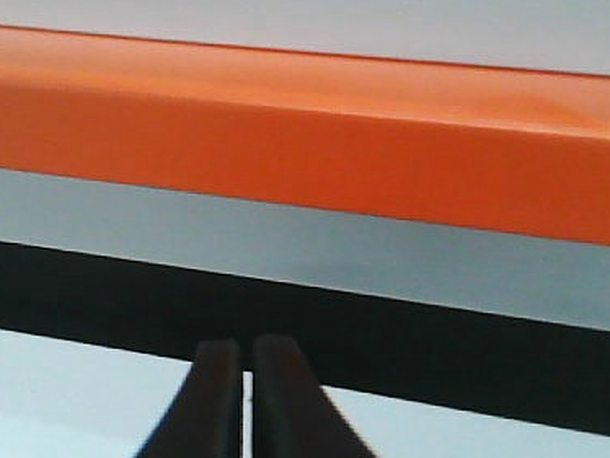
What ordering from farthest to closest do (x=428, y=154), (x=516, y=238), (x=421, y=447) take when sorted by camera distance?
1. (x=421, y=447)
2. (x=516, y=238)
3. (x=428, y=154)

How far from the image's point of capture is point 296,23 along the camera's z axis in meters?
0.17

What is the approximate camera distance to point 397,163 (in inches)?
6.43

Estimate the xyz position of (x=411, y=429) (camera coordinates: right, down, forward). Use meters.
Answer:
(0.029, 0.055, 0.226)

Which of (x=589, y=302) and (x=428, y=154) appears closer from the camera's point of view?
(x=428, y=154)

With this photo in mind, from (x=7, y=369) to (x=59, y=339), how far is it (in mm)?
18

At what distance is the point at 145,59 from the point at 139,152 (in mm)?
21

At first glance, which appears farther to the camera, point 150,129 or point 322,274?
point 322,274

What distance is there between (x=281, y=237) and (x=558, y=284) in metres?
0.07

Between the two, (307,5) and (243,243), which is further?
(243,243)

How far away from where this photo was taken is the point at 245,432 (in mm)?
179

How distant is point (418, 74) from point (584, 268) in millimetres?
59

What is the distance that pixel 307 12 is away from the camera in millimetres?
170

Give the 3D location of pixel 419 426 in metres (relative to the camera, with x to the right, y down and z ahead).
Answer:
(0.031, 0.054, 0.227)

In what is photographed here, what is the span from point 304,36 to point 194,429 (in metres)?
0.11

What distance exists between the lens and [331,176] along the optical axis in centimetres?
16.7

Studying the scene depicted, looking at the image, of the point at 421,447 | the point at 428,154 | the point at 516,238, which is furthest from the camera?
the point at 421,447

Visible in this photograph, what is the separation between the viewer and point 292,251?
20.0 centimetres

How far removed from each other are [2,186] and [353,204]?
9.6cm

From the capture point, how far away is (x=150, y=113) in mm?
166

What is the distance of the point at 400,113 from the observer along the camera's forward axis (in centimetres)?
15.9

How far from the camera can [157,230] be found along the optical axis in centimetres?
20.5

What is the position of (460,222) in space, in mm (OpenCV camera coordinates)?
(32, -1, 168)
